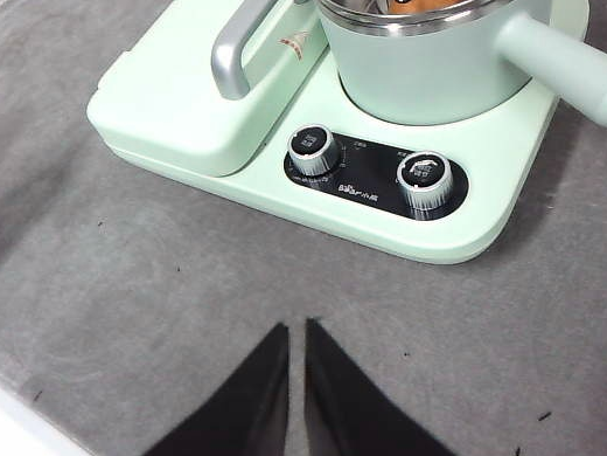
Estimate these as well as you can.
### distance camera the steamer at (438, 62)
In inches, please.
Approximately 12.6 in

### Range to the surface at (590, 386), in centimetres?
Approximately 30.8 cm

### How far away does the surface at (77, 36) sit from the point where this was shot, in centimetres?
Approximately 69.0 cm

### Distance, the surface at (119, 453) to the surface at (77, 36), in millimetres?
Approximately 547 mm

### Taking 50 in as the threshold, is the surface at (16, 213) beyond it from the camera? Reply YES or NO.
NO

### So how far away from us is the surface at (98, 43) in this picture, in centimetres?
Approximately 66.3 cm

